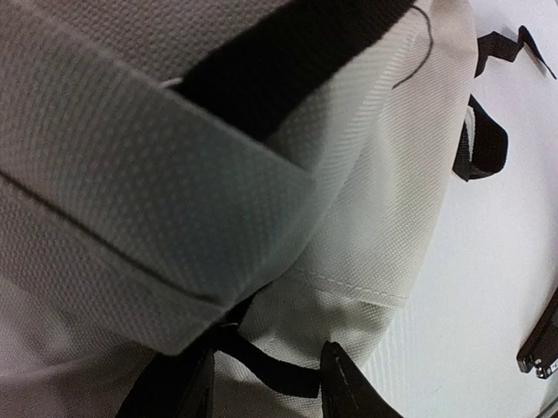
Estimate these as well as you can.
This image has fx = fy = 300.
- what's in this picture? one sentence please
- a close-up of bunched-up pale textured fabric with stitched seams and black straps, lying on a plain white surface, with dark gripper fingers at the bottom edge.
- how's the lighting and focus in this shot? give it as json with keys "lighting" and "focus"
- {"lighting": "dim and uneven, with dark shadows in the folds", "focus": "a bit soft and grainy"}
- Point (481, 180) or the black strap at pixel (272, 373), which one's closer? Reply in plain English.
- Looks like the black strap at pixel (272, 373).
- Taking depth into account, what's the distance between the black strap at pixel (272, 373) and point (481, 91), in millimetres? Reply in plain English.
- I'd say 235 mm.
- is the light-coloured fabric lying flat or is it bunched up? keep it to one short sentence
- it's bunched up and folded over itself.
